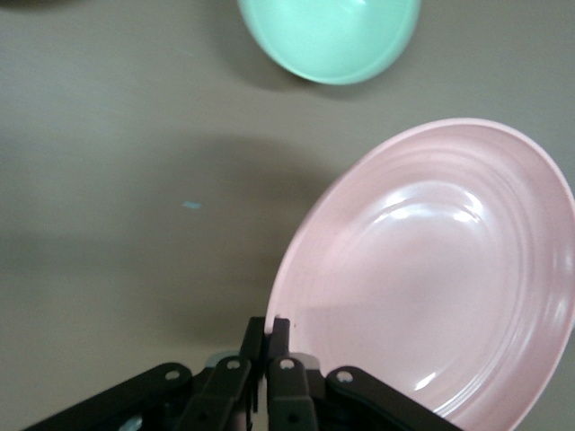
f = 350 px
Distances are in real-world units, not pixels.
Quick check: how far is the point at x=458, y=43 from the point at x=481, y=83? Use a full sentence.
The real-world distance between the point at x=458, y=43 and the point at x=481, y=83 is approximately 0.045 m.

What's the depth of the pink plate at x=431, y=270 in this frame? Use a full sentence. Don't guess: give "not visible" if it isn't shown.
In camera coordinates, the pink plate at x=431, y=270 has a depth of 0.189 m.

